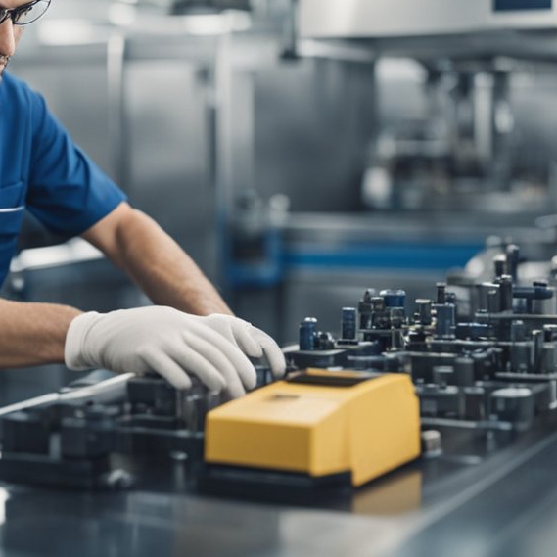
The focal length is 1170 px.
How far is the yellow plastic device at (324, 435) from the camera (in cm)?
108.4
